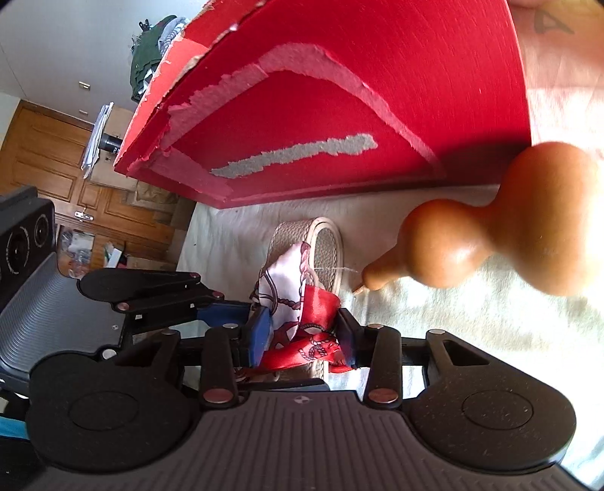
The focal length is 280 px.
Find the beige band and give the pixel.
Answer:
(328, 249)

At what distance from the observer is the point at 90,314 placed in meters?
0.117

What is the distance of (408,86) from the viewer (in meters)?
0.075

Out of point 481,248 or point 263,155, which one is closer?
point 481,248

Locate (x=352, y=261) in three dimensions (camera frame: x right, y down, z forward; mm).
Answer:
(30, 10, 170)

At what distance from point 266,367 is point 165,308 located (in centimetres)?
6.9

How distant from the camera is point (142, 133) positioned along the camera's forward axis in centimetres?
13.1

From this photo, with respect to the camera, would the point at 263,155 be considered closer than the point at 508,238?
No

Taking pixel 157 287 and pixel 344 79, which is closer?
pixel 344 79

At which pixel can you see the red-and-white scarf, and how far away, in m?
(302, 313), 0.125 m

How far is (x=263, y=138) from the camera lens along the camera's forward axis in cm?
12.6

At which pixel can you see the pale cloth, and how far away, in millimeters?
[472,321], 115 millimeters

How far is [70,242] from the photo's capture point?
189.2 centimetres

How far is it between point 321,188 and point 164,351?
0.140 metres

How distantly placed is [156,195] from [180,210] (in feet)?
0.477

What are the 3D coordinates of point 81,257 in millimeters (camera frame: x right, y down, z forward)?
(-2016, 116, 1971)

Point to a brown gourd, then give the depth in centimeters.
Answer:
[491,234], 9.1 centimeters

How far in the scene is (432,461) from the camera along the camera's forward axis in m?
0.035

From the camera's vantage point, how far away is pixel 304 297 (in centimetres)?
12.5

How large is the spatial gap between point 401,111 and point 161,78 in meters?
0.273

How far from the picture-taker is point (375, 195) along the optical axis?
0.554ft
